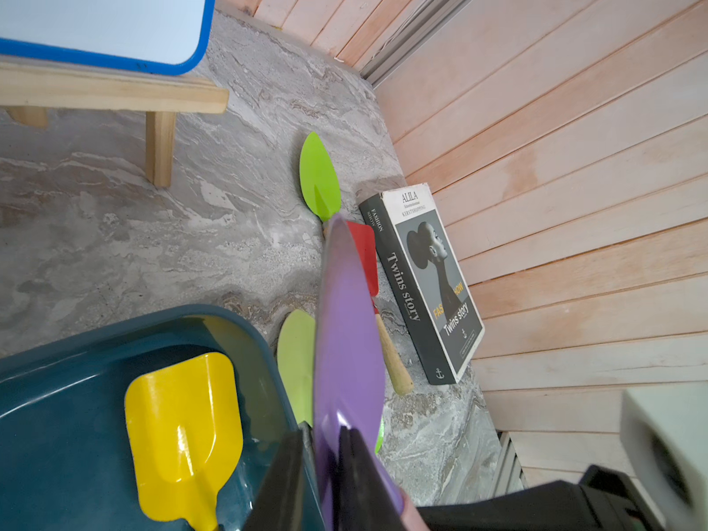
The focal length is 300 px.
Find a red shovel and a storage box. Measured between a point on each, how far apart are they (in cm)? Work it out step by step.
Red shovel: pixel (362, 231), depth ≈ 39.7 cm
Storage box: pixel (401, 213), depth ≈ 43.8 cm
Offset in the image plane ≈ 7.0 cm
Depth offset = 43.8 - 39.7 = 4.1 cm
Distance = sqrt(offset in the image plane^2 + depth offset^2) = sqrt(7.0^2 + 4.1^2) = 8.1 cm
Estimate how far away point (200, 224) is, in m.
0.26
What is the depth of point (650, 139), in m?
0.41
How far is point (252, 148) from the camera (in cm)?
32.0
